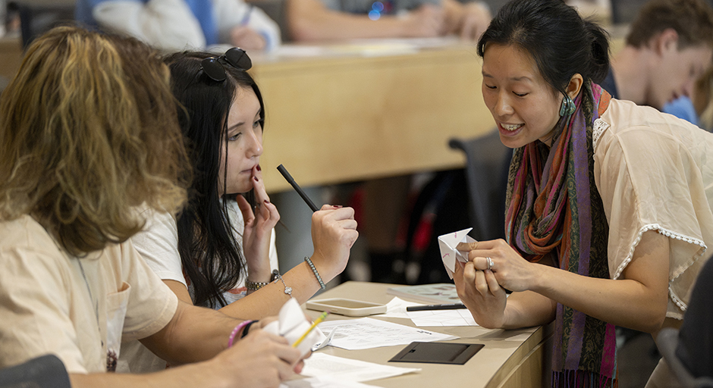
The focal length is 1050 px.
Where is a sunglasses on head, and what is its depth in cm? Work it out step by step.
Pixel: (228, 58)
Edge pixels: (202, 70), (249, 57)
Size in the image = √((249 - 202)² + (70 - 57)²) = 49 px
Physical size ≈ 10.6 cm
Distance from the camera = focal length · physical size / size in the image = 1050 · 10.6 / 49 = 227.1 cm
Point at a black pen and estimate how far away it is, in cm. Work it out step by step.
Pixel: (436, 307)
Edge pixels: (406, 309), (465, 305)
Size in the image = √((465 - 406)² + (309 - 305)²) = 59 px
Physical size ≈ 13.0 cm
Distance from the camera = focal length · physical size / size in the image = 1050 · 13.0 / 59 = 231.4 cm
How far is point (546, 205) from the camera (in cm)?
225.1
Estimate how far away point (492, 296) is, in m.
2.040
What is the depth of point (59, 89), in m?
1.647
